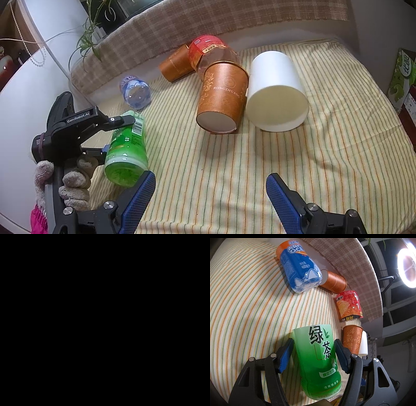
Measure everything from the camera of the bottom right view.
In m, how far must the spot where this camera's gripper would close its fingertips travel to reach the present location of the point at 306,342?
0.04

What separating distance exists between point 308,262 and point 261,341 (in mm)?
151

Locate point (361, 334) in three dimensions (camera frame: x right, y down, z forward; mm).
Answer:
(151, 45, 212)

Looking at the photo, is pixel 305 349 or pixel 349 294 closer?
pixel 305 349

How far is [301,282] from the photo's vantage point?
118 mm

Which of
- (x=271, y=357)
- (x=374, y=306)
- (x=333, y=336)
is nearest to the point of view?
(x=271, y=357)

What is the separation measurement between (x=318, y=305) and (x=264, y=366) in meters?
0.18

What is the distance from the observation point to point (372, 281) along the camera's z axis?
0.730 feet

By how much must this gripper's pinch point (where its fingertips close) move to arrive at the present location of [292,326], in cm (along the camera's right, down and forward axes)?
(-3.7, -2.3, 0.5)

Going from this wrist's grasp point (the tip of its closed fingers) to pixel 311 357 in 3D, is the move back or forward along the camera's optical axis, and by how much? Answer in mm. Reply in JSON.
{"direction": "back", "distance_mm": 44}

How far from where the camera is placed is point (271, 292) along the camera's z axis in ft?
0.40

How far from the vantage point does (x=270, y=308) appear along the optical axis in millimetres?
115

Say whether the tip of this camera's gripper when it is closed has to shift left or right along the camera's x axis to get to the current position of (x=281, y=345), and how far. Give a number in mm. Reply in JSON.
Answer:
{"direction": "left", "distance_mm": 49}

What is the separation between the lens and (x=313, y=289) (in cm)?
20.8

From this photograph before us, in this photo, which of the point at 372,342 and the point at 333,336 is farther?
the point at 372,342

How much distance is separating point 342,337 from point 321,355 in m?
0.19

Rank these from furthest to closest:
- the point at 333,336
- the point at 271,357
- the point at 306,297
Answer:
the point at 333,336
the point at 306,297
the point at 271,357

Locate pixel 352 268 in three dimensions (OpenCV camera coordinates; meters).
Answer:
(0.135, -0.174, 0.204)

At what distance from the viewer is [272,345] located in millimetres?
103

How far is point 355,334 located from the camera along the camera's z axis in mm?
207

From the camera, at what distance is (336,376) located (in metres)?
0.09

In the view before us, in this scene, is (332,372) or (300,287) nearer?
(332,372)

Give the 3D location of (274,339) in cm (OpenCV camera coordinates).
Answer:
(-5.9, 3.0, 10.8)

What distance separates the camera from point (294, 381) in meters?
0.10

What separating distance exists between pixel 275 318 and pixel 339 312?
224 millimetres

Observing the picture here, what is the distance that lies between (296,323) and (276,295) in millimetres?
64
